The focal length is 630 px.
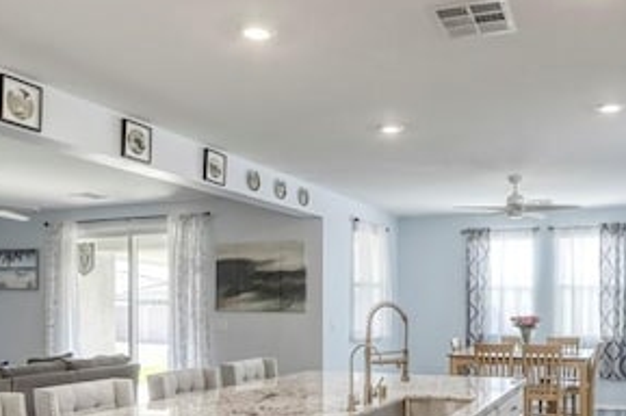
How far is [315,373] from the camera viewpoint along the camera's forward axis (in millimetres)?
4180

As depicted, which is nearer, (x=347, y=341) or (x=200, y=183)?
(x=200, y=183)

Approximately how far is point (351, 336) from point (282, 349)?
0.88 m

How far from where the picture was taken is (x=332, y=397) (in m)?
3.03

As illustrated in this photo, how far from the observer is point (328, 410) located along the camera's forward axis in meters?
2.65

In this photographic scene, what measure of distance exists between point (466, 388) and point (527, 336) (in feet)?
10.2

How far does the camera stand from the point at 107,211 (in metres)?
8.49

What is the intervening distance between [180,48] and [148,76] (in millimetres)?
471

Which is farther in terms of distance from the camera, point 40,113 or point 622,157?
point 622,157

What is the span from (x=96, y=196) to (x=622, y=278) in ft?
20.7

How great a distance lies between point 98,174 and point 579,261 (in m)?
5.63

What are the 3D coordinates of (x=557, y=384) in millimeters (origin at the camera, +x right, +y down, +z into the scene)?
(2223, 1598, 5361)

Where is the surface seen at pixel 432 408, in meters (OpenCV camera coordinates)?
(0.58, 0.98, 2.94)

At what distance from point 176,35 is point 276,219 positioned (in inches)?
161

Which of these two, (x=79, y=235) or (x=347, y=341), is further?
(x=79, y=235)

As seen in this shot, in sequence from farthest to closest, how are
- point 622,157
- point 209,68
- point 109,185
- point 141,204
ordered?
1. point 141,204
2. point 109,185
3. point 622,157
4. point 209,68

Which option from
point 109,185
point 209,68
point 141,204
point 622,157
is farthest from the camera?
point 141,204

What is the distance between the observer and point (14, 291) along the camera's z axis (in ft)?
29.6

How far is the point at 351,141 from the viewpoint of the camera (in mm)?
4926

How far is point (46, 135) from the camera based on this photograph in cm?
391

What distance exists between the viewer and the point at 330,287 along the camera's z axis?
689cm

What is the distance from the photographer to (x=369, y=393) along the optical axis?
2757 millimetres

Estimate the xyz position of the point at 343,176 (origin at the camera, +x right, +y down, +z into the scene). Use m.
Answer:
(0.32, -0.27, 6.25)
